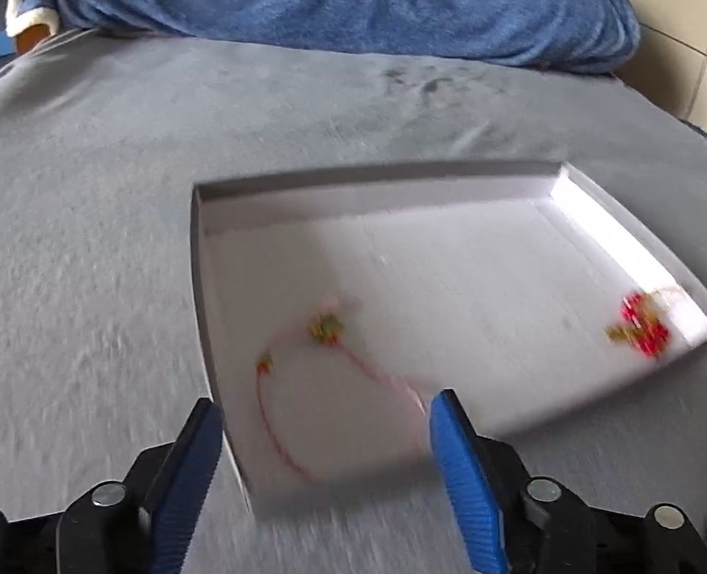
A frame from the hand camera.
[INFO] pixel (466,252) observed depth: 28.4 cm
